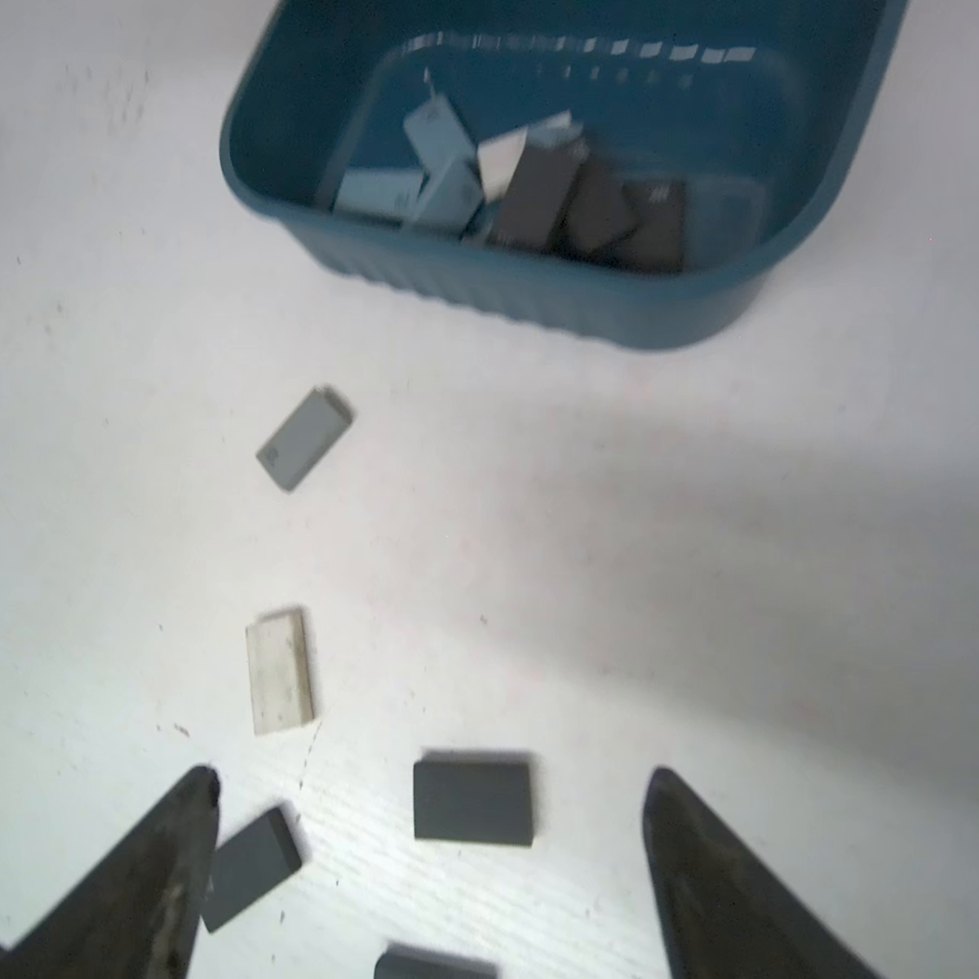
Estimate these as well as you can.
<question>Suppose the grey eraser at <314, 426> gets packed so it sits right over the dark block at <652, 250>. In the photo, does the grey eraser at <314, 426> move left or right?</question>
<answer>Right.</answer>
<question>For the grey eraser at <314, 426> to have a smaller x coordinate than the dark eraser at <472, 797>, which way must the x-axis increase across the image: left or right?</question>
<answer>Right.</answer>
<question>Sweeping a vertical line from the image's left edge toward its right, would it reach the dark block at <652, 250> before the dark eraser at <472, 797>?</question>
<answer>No.</answer>
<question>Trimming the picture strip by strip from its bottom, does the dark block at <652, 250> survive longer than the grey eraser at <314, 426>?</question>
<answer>Yes.</answer>
